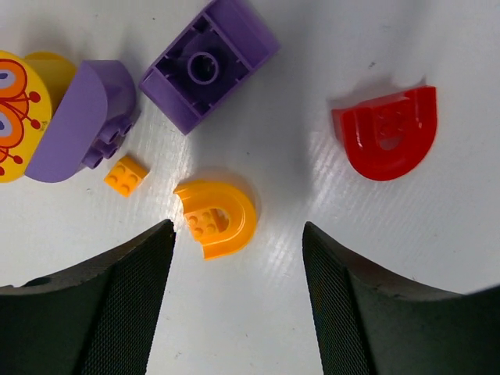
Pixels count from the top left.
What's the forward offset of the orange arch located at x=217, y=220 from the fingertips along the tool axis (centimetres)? 1.8
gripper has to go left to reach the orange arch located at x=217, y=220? Yes.
